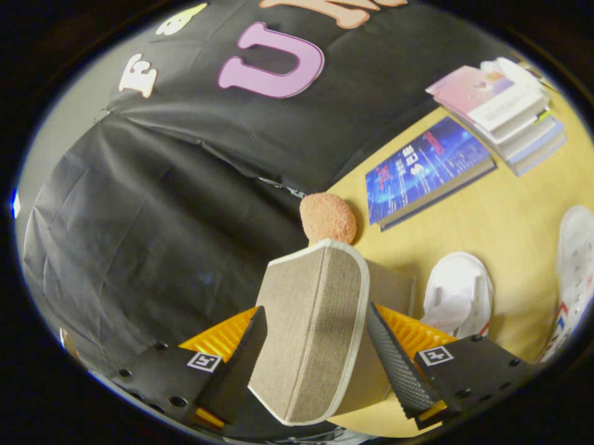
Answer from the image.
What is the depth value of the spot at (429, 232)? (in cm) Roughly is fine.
28cm.
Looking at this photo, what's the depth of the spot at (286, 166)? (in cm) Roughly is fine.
76cm.
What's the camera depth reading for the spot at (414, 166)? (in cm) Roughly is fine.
32cm.
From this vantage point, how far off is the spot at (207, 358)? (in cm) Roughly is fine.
6cm.
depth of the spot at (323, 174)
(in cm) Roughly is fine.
76cm.
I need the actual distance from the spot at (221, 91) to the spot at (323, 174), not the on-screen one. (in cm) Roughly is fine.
54cm.
